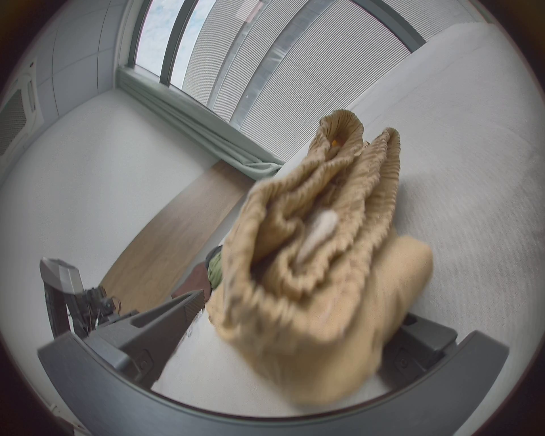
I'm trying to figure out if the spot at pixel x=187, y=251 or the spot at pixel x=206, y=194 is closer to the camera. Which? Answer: The spot at pixel x=187, y=251.
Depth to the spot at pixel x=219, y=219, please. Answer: 1065 millimetres.
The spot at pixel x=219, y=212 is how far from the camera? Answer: 1089 millimetres.
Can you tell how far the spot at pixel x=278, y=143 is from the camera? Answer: 1085 millimetres.
